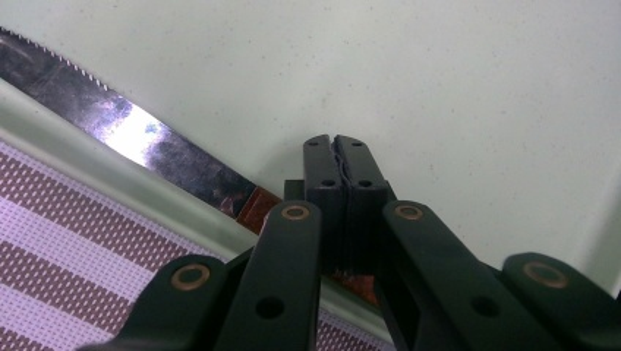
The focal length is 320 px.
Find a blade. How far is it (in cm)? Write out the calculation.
Pixel: (37, 70)
Opposite edges: (115, 151), (142, 110)
Span in the image = √((142 - 115)² + (151 - 110)²) = 49 px
Actual span ≈ 1.5 cm
Depth = focal length · actual span / span in the image = 320 · 1.5 / 49 = 9.8 cm
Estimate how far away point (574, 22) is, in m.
0.131
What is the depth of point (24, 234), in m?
0.097
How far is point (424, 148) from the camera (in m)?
0.117
